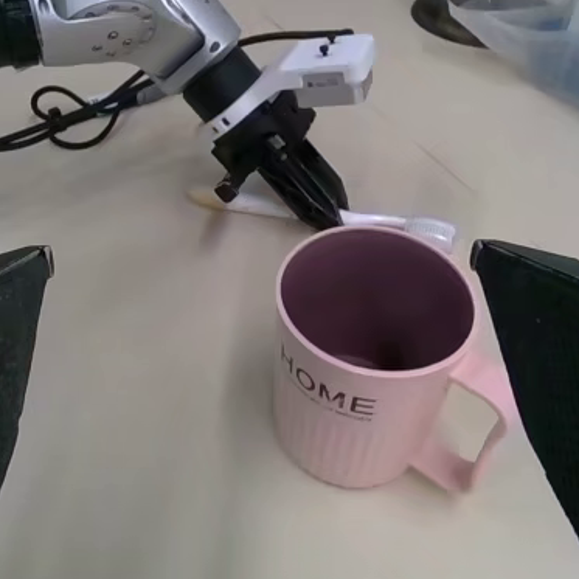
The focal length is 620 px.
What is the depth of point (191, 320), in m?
0.37
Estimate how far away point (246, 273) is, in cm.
39.4
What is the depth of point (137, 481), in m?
0.29
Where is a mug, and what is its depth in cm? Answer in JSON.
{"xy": [381, 314], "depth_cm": 29.4}
